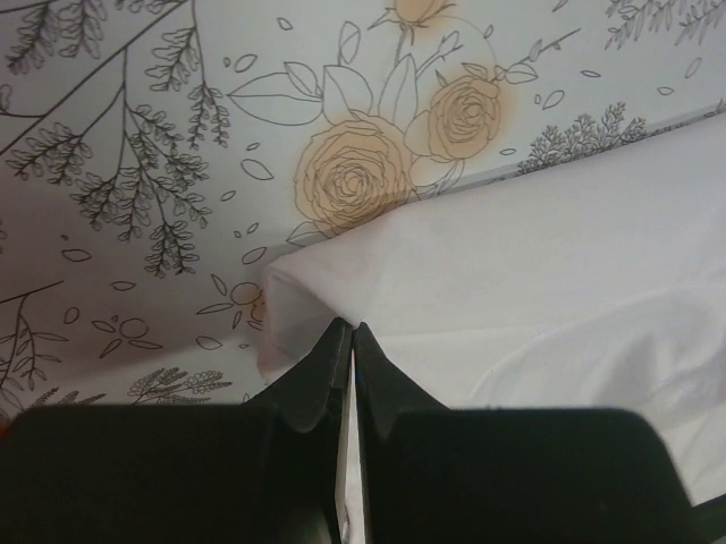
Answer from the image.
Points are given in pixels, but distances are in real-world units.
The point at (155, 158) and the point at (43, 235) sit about 38 mm from each other.
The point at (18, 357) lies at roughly 135 mm from the camera.
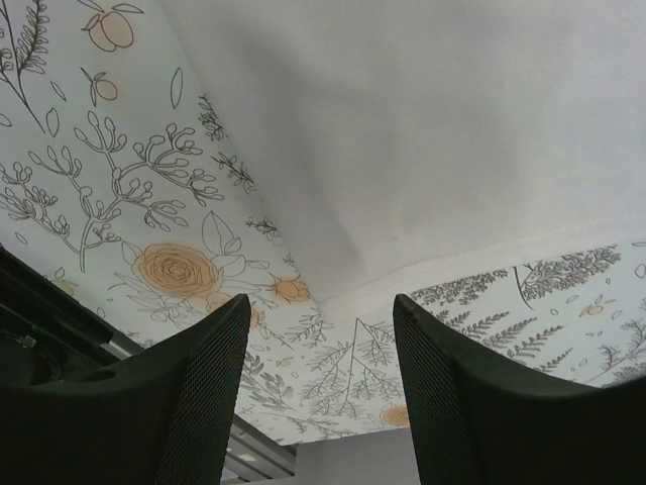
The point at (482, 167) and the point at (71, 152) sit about 152 mm from each other.
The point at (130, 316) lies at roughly 217 mm from the camera.
